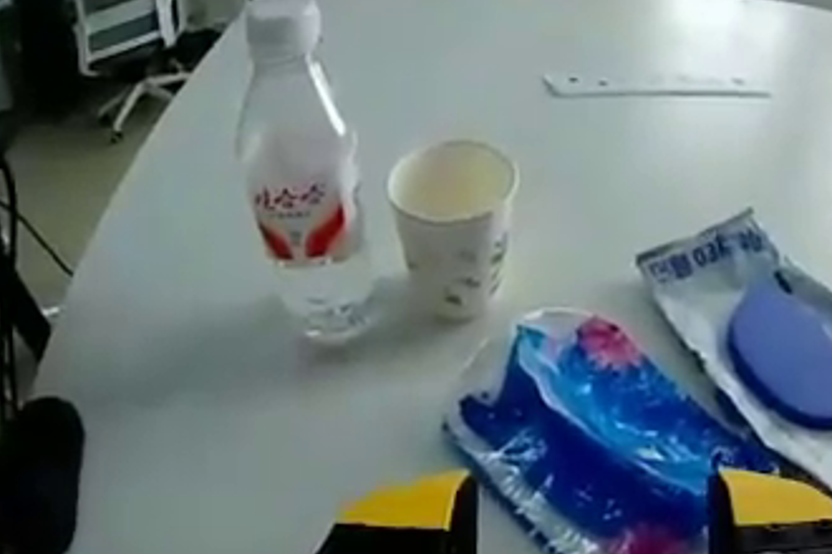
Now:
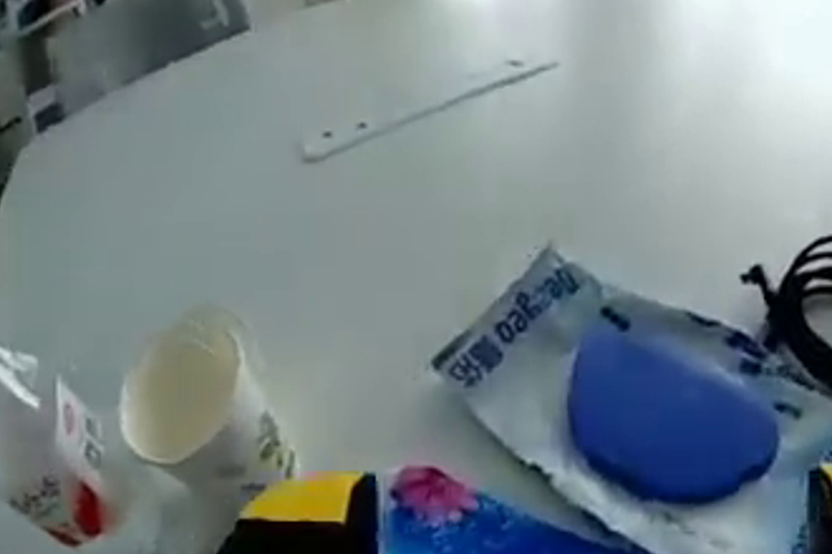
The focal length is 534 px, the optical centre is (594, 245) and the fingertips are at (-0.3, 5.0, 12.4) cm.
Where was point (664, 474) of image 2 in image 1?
[787, 395]
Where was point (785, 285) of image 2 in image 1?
out of view
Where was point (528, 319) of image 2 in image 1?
[719, 255]
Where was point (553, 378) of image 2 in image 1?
[724, 303]
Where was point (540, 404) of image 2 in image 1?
[710, 315]
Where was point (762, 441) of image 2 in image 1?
out of view
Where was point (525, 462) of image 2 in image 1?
[688, 347]
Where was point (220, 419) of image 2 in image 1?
[484, 207]
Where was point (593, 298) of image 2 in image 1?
[770, 261]
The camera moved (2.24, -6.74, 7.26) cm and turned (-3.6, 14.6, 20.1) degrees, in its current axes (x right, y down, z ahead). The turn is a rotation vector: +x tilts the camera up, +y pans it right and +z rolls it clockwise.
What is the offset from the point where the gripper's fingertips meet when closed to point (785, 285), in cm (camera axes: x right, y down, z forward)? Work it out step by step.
Match in image 1: out of view, so can't triangulate
Estimated depth: about 30.3 cm
Right of the camera: about 11.4 cm
Down from the camera: about 2.4 cm
Offset = (right, down, depth) - fingertips = (11.4, 2.4, 30.3) - (-0.3, 5.0, 12.4) = (11.7, -2.6, 17.9) cm
Would the fingertips close on that exact spot? no
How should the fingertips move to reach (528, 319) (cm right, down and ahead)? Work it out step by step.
Match in image 1: (719, 255)
Lens distortion: small
Without the rotation = (719, 255) rotated by (3.6, -14.6, -20.1) degrees = (574, 203)
Parallax in y = 203 - 319 = -116 px
Pixels from centre = 203 - 245 = -42 px
Depth = (focal length * move down - pixels from centre * move ahead) / parallax = (534 * (-6.74) - (-42) * 7.26) / (-116) = (-3599.16 - (-304.92)) / (-116) = -3294.24 / (-116) = 28.4 cm
Right of the camera = (x - centre x) * depth / focal length = (528 - 594) * 28.4 / 534 = -3.5 cm
Down from the camera = (y - centre y) * depth / focal length = (319 - 245) * 28.4 / 534 = 3.9 cm
Offset = (right, down, depth) - fingertips = (-3.5, 3.9, 28.4) - (-0.3, 5.0, 12.4) = (-3.2, -1.1, 16.0) cm
Would the fingertips close on that exact spot? no
